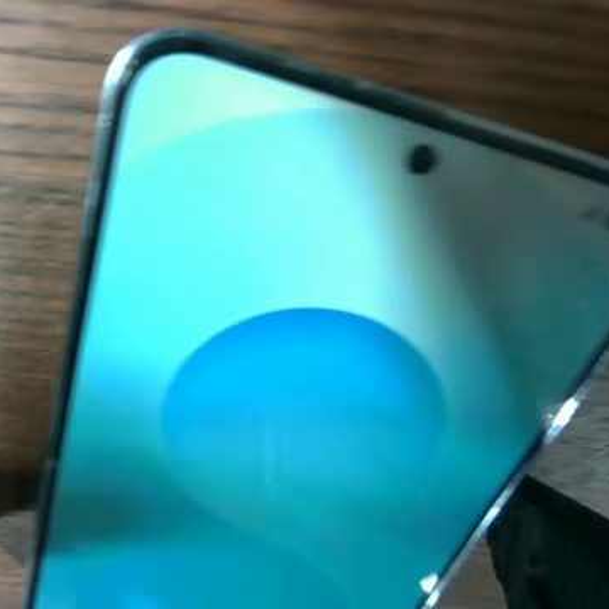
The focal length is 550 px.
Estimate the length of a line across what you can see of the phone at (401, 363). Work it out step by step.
True span: about 7.8 cm
Edges: (75, 313), (583, 392)
Span in pixels = sqrt((583 - 75)^2 + (392 - 313)^2) = 514 px
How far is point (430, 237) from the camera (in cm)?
7.2
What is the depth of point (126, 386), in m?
0.082
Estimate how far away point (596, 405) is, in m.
0.088
